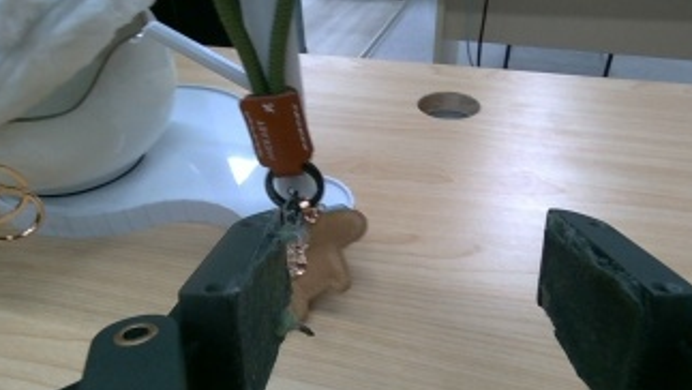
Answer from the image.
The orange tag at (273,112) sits 184 millimetres from the camera.
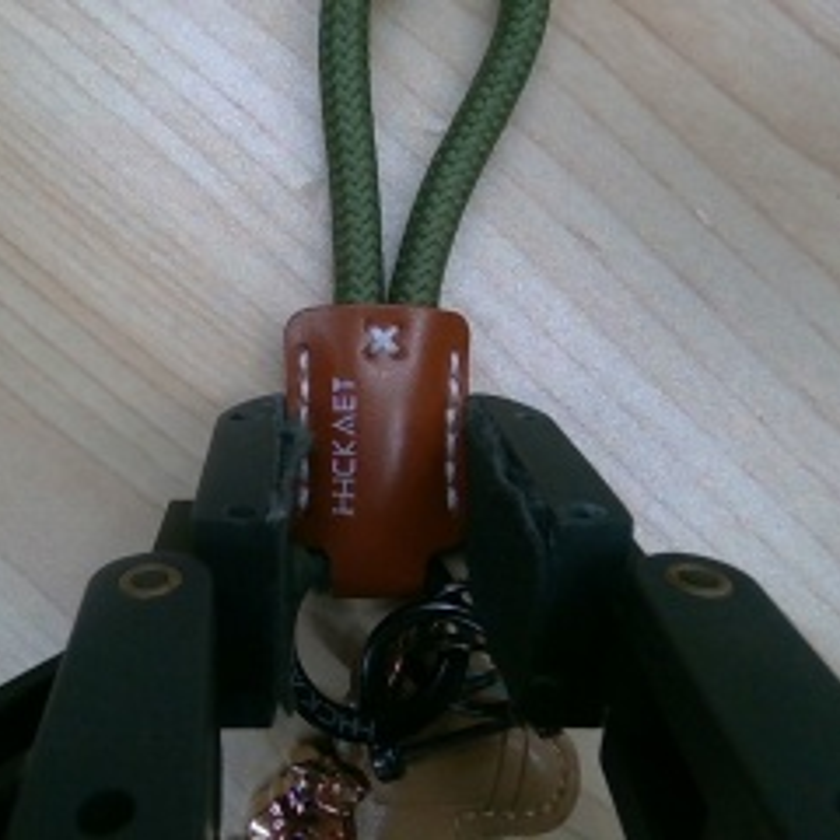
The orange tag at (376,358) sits 85 millimetres from the camera.
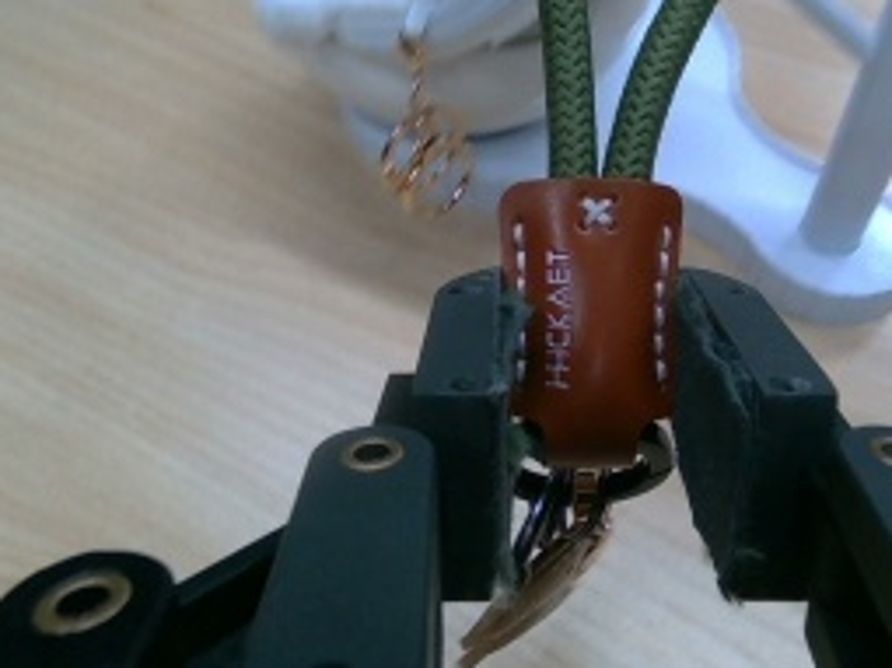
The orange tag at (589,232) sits 89 millimetres from the camera.
